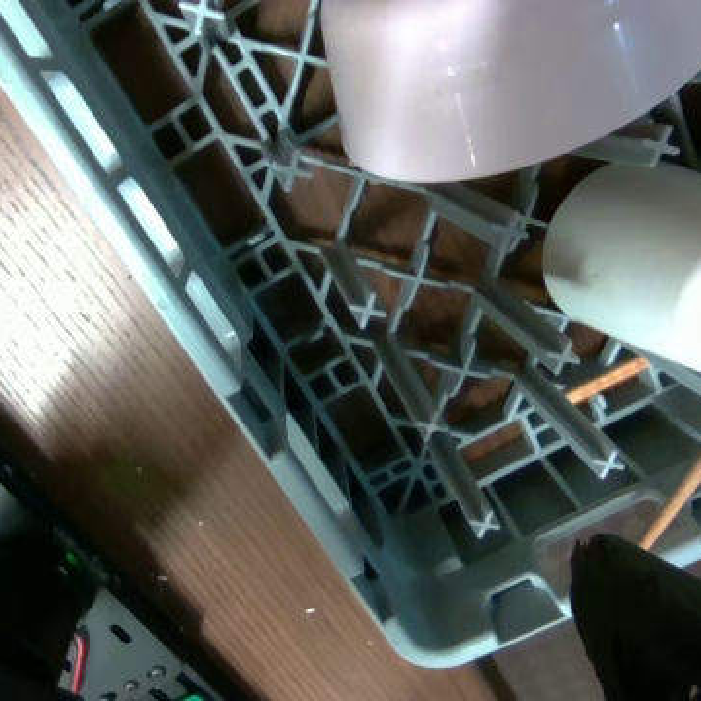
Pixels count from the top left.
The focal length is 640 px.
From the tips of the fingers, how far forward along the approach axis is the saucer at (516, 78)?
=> 9.9 centimeters ahead.
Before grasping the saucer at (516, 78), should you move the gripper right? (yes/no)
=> yes
